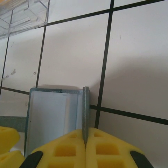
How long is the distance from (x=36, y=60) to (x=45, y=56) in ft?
0.06

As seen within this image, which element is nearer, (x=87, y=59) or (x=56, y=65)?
(x=87, y=59)

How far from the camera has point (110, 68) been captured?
0.440 feet

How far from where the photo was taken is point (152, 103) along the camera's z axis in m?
0.11

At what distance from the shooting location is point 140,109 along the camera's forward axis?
115 millimetres

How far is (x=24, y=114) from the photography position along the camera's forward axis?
202mm

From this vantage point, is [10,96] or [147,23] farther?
[10,96]

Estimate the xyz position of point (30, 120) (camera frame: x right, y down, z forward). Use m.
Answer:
(-0.065, 0.044, 0.167)

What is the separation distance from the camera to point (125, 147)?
65 millimetres

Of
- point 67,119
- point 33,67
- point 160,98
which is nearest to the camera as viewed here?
point 160,98

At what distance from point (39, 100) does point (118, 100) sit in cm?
9.2

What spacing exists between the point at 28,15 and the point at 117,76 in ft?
0.49

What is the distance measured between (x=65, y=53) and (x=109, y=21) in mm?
63

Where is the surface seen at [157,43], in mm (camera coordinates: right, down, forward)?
(60, -33, 114)

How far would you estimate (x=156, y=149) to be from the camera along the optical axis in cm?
10.5

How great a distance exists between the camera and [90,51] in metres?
0.15

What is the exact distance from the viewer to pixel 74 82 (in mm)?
157
